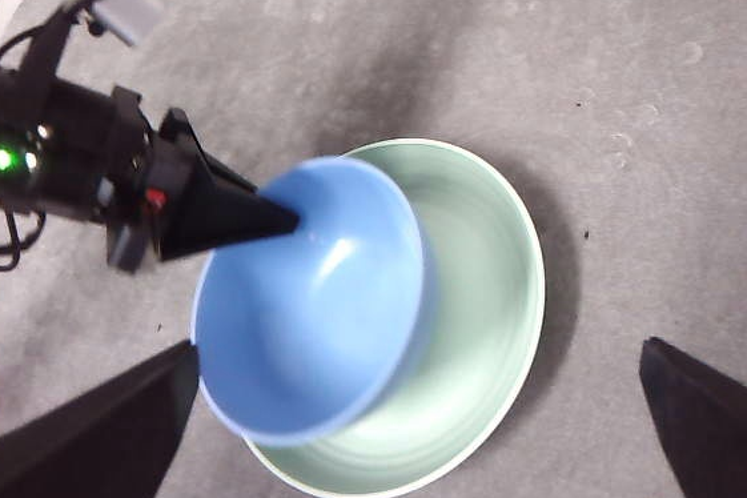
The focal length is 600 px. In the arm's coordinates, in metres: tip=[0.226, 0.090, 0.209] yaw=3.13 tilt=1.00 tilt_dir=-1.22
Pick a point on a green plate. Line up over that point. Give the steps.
Green plate: pixel (452, 402)
Spot straight below the gripper: (622, 474)
Gap right in the image: about -0.078 m
Gap up in the image: about 0.037 m
Image right, in the arm's axes = (cos(yaw), sin(yaw)) = (cos(3.13), sin(3.13)) = (-1.000, 0.012)
Image up, in the arm's axes = (-sin(yaw), cos(yaw)) = (-0.012, -1.000)
Move = gap right * image right + gap up * image up = -0.078 * (-1.000, 0.012) + 0.037 * (-0.012, -1.000) = (0.078, -0.038) m
Target = tip + move = (0.226, 0.090) + (0.078, -0.038) = (0.304, 0.052) m
Length of the move = sqrt(0.078^2 + (-0.038)^2) = 0.087 m
Lined up already (within 0.02 m)? 0.087 >= 0.02, so no
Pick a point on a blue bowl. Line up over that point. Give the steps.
Blue bowl: pixel (309, 316)
Spot straight below the gripper: (622, 474)
Gap right in the image: about -0.153 m
Gap up in the image: about 0.087 m
Image right, in the arm's axes = (cos(yaw), sin(yaw)) = (cos(3.13), sin(3.13)) = (-1.000, 0.012)
Image up, in the arm's axes = (-sin(yaw), cos(yaw)) = (-0.012, -1.000)
Move = gap right * image right + gap up * image up = -0.153 * (-1.000, 0.012) + 0.087 * (-0.012, -1.000) = (0.152, -0.089) m
Target = tip + move = (0.226, 0.090) + (0.152, -0.089) = (0.378, 0.001) m
Length of the move = sqrt(0.152^2 + (-0.089)^2) = 0.176 m
Lined up already (within 0.02 m)? 0.176 >= 0.02, so no
